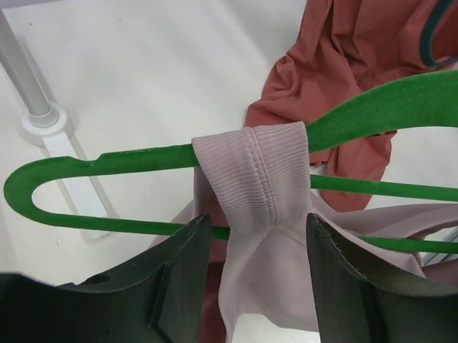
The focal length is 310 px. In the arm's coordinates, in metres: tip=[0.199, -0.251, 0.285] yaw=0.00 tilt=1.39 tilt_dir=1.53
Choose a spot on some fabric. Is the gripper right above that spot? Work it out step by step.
Fabric: at (357, 44)
Going straight down, the gripper lands at: (257, 222)
Error right in the picture ≈ 0.195 m
Error up in the picture ≈ 0.379 m
Picture right, in the arm's axes = (cos(yaw), sin(yaw)) = (cos(0.00), sin(0.00)) = (1.000, 0.000)
Picture up, in the arm's axes = (-sin(yaw), cos(yaw)) = (0.000, 1.000)
Move = error right * picture right + error up * picture up = 0.195 * (1.000, 0.000) + 0.379 * (0.000, 1.000) = (0.195, 0.379) m
Target = tip + move = (0.199, -0.251) + (0.195, 0.379) = (0.394, 0.128) m
Distance to move = sqrt(0.195^2 + 0.379^2) = 0.426 m
Lined up (within 0.02 m)? 0.426 >= 0.02, so no
